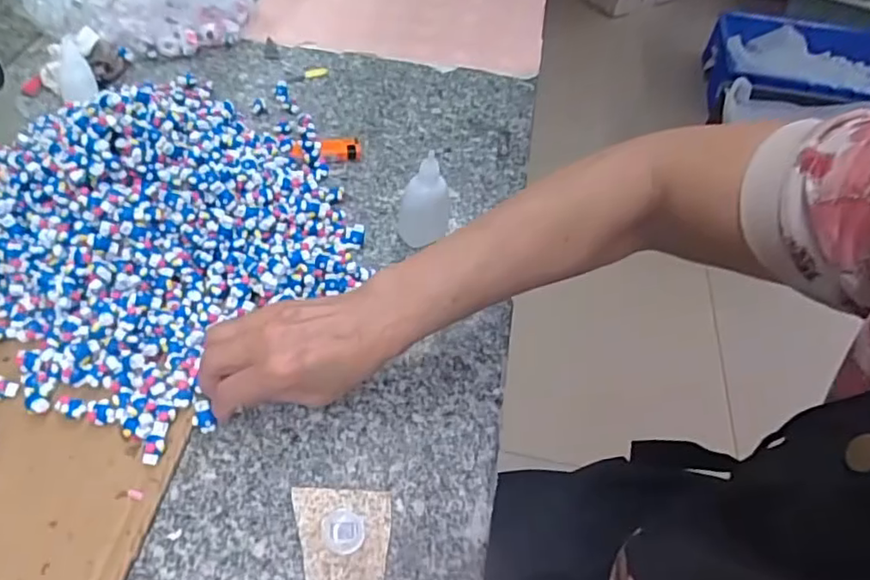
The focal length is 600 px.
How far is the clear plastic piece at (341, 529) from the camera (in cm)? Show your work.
Edge pixels: (343, 508), (343, 555)
Actual span: about 2.9 cm
Apparent span = 555 - 508 = 47 px
Distance = focal length * actual span / apparent span = 600 * 2.9 / 47 = 37.0 cm
